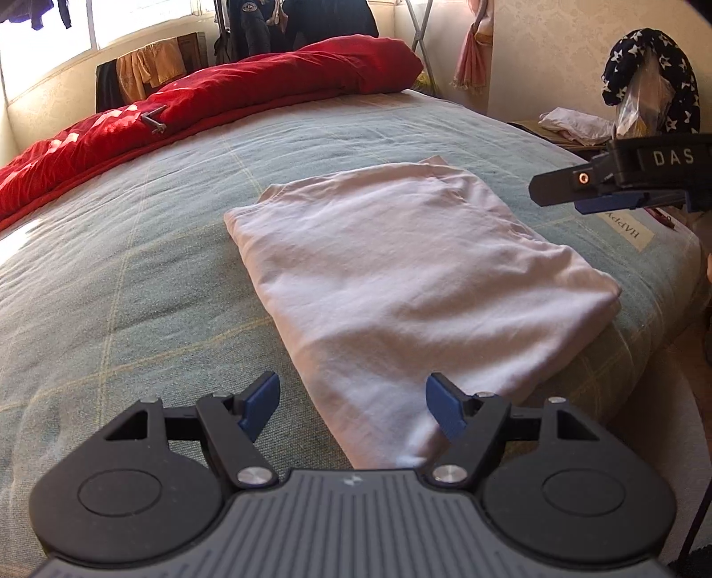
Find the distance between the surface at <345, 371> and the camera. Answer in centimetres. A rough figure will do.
17
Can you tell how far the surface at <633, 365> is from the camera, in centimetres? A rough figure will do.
19
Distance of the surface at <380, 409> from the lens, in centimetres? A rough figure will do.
15
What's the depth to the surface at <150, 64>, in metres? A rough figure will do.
1.14
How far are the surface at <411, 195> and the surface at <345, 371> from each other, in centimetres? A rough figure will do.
18
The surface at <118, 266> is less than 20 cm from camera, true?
no
